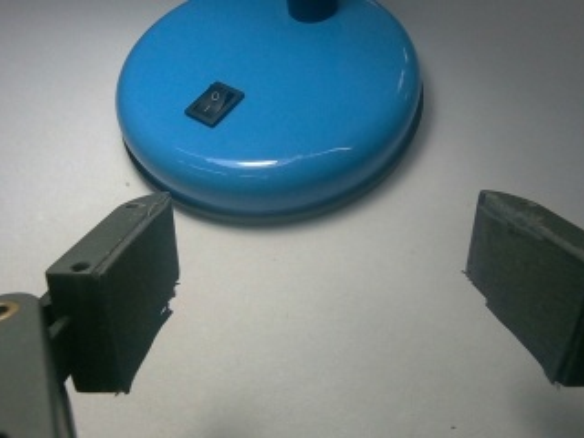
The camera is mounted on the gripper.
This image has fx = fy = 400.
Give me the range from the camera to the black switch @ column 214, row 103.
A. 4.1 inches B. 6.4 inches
B
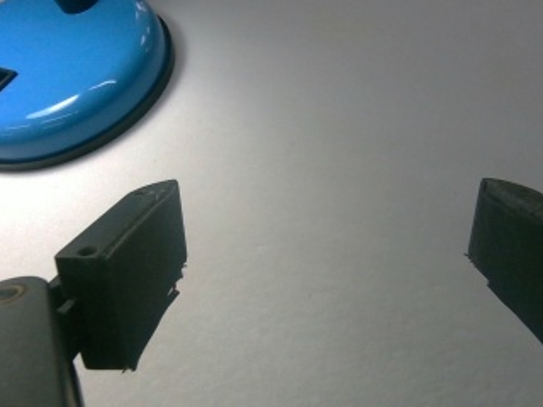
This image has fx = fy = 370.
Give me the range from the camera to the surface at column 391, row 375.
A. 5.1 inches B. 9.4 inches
A
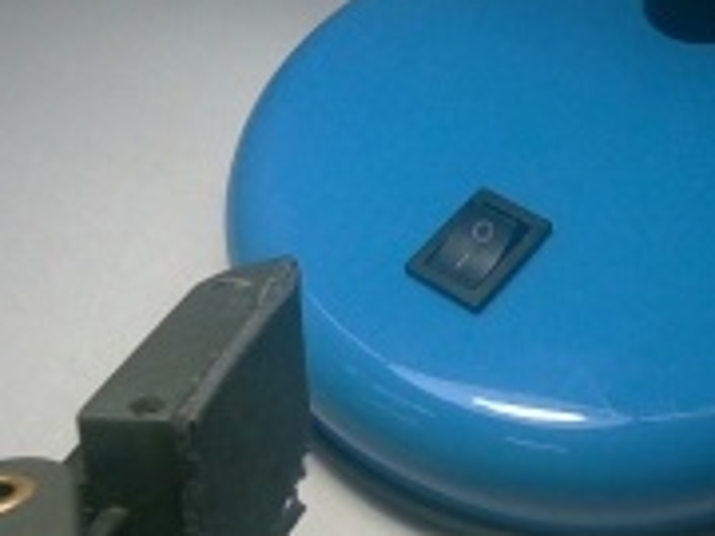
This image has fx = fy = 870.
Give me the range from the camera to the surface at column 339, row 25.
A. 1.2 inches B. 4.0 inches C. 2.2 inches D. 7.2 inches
D
